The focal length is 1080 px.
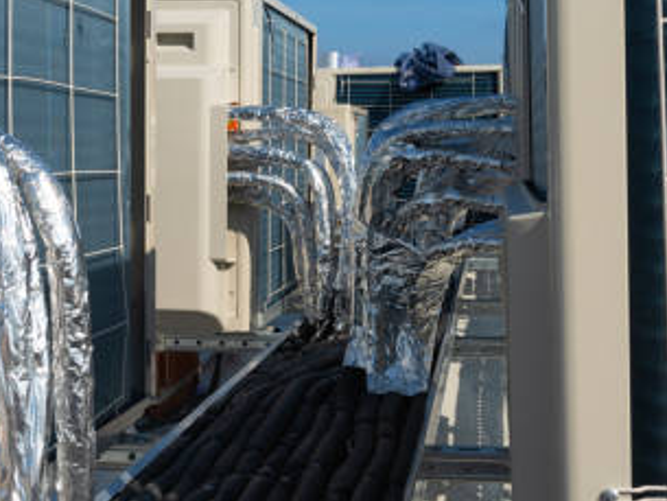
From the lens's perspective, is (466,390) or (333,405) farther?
(466,390)

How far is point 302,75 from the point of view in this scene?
9.07m

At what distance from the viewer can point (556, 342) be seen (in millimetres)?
1481

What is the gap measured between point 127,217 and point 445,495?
2197 millimetres

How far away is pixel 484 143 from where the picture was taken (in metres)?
4.36

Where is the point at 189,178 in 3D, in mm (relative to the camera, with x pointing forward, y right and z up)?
(5252, -706, 353)

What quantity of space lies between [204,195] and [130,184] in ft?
3.58

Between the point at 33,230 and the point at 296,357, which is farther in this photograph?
the point at 296,357

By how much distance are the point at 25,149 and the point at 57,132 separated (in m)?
1.26

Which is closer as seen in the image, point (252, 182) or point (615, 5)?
point (615, 5)

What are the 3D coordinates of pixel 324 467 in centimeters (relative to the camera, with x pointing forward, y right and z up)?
(315, -3, -63)

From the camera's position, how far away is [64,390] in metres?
2.17

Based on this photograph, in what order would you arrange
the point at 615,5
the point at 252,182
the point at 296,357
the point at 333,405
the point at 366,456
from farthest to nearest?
the point at 252,182 → the point at 296,357 → the point at 333,405 → the point at 366,456 → the point at 615,5

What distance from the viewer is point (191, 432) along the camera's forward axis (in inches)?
138

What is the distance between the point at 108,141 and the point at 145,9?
0.63 metres

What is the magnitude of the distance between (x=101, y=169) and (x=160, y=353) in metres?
1.88

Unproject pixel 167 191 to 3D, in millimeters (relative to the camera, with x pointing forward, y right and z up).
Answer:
(5259, -814, 289)

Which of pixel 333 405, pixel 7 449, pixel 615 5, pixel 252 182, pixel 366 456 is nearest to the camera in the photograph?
pixel 615 5

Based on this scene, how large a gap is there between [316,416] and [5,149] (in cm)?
189

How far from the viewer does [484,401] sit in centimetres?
668

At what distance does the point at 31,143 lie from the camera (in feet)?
10.6

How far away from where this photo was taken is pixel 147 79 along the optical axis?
4262 mm

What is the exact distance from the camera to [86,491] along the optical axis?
215 centimetres
